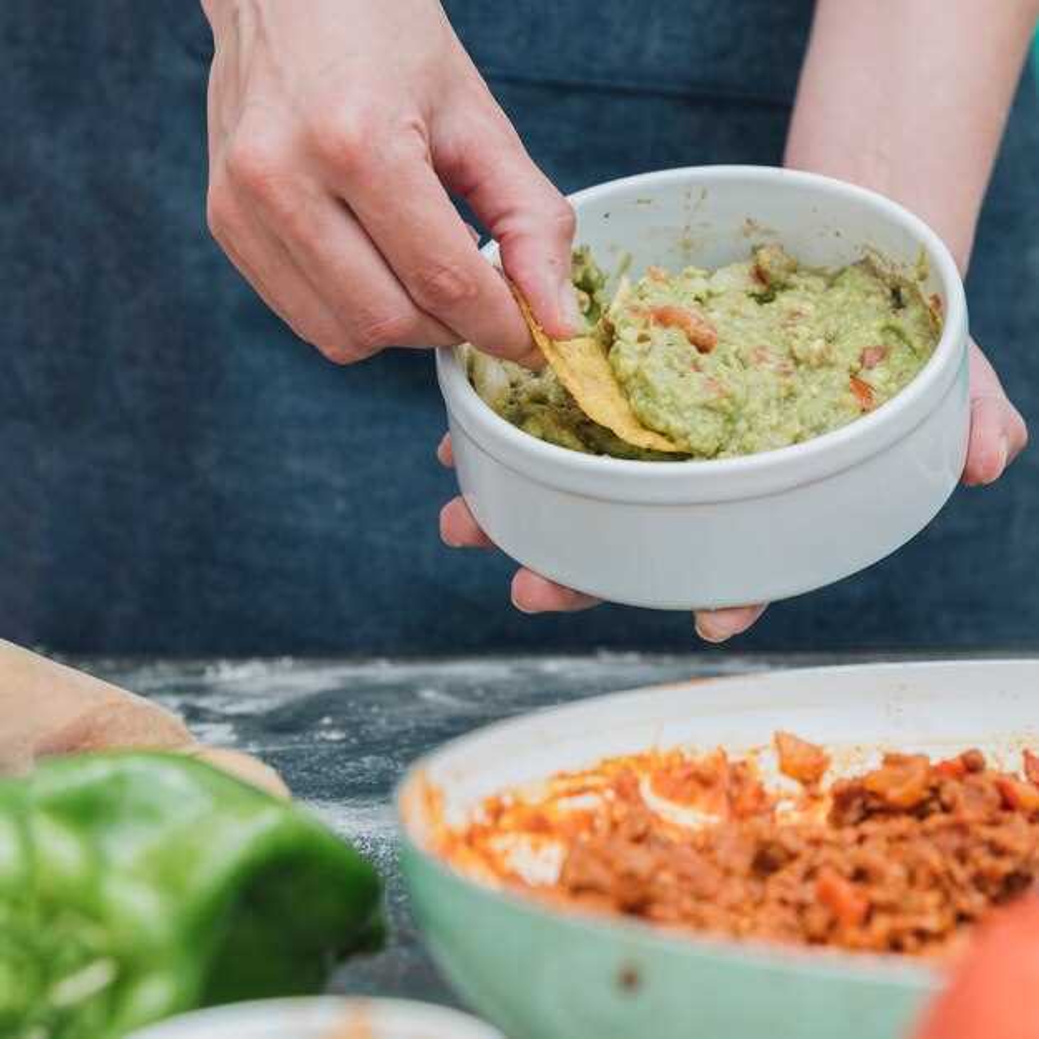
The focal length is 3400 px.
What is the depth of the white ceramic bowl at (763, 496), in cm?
95.0
